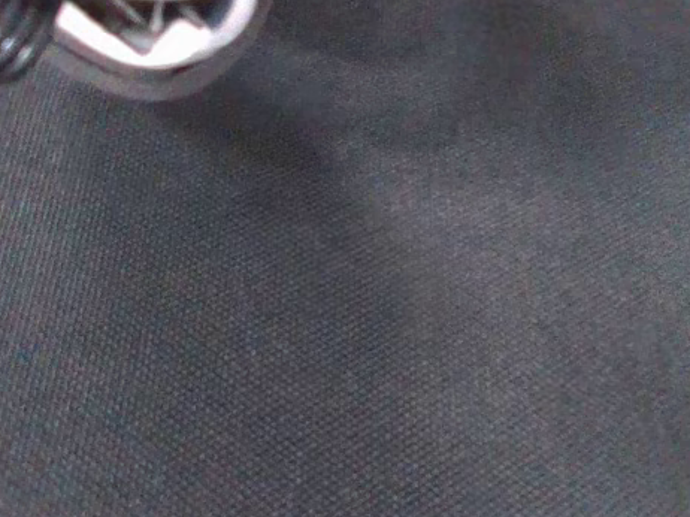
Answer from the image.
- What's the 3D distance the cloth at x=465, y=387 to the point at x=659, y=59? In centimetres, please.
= 6.7
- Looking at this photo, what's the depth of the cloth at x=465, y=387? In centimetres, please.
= 10.6
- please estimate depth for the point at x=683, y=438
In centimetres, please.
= 10.5
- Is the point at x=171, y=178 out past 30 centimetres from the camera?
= no
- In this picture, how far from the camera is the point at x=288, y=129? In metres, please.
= 0.128
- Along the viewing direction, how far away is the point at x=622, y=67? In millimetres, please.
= 141
